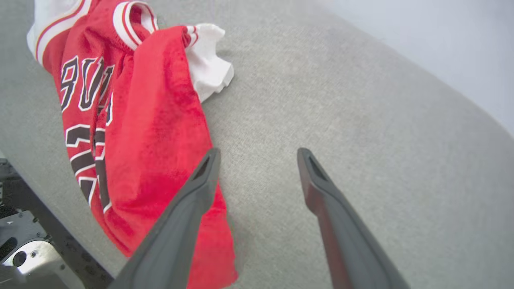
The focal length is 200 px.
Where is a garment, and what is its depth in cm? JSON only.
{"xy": [136, 121], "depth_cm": 16.3}
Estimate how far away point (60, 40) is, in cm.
22.1
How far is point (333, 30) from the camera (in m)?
0.331
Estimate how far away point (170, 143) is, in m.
0.171
